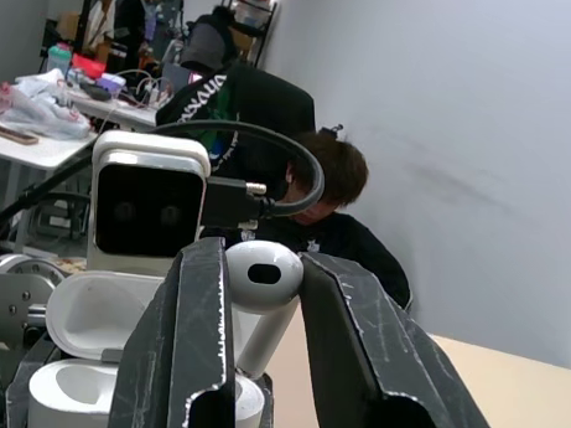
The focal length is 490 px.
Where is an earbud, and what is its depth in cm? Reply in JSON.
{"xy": [266, 272], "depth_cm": 9.8}
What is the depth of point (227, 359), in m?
0.062
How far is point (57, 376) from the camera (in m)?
0.131
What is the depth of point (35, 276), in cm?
27.3
